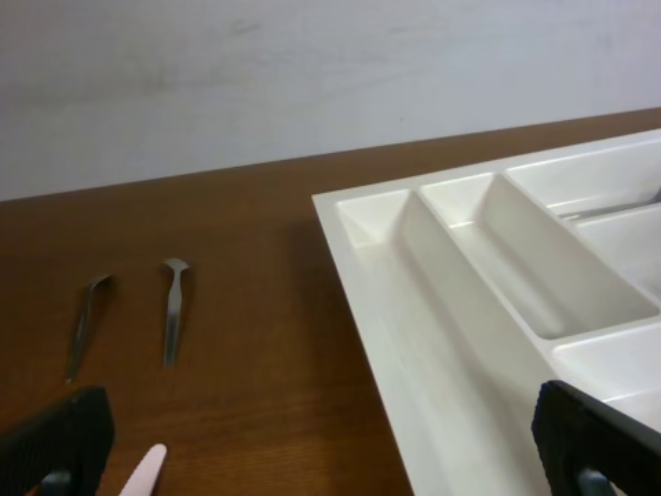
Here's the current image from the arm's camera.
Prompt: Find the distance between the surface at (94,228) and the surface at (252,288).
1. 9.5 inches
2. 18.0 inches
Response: 1

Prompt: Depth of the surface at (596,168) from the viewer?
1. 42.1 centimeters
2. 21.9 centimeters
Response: 1

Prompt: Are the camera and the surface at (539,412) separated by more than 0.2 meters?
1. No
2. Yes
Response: 1

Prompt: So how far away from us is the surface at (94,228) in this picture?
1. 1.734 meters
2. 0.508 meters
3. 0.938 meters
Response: 2

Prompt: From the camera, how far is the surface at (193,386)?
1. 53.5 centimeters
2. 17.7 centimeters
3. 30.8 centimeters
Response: 3

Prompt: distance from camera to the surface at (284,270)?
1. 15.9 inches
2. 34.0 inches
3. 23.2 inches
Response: 1

